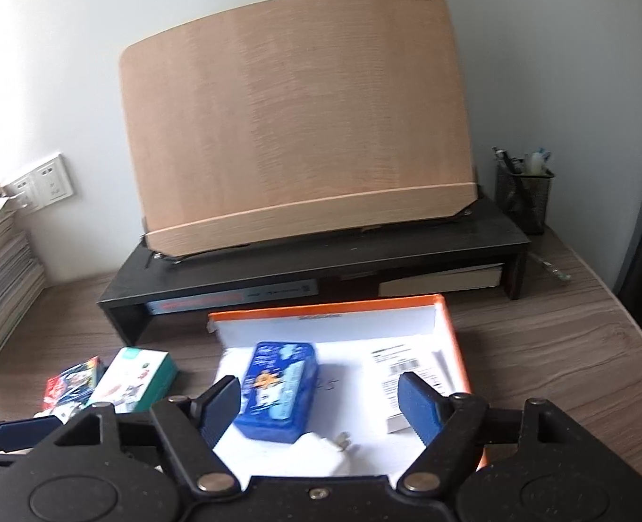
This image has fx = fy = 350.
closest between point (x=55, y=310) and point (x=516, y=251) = Point (x=516, y=251)
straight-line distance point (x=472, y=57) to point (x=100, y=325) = 66.4 cm
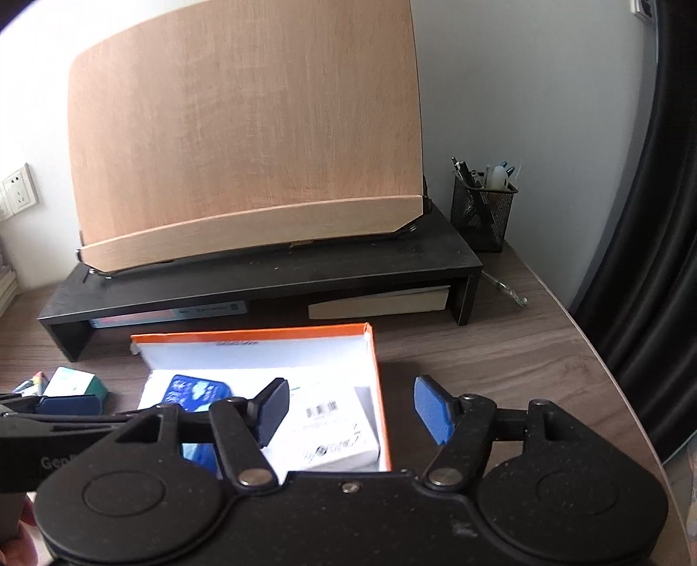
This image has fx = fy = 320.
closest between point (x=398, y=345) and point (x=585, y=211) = Point (x=398, y=345)
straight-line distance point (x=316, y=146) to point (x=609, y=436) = 38.2 cm
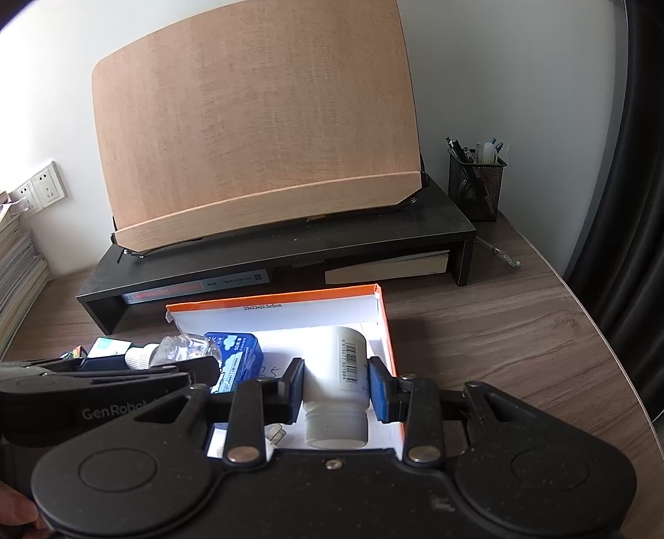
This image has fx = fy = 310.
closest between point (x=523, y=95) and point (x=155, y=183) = Point (x=155, y=183)
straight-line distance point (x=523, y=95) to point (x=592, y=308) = 52.4 cm
